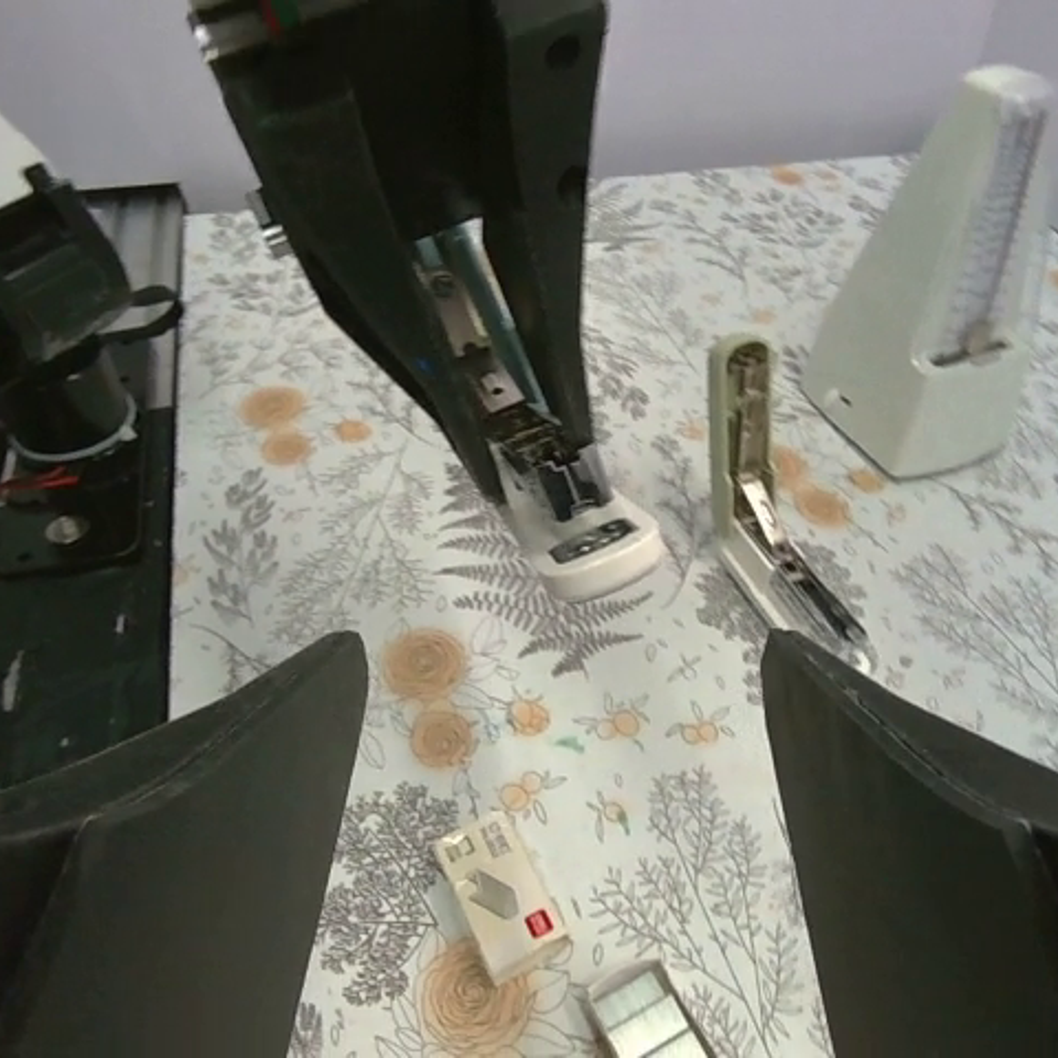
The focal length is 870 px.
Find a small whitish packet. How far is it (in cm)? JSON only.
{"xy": [510, 909], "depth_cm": 31.5}
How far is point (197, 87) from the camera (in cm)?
65.2
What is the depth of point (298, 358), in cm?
55.9
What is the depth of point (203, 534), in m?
0.45
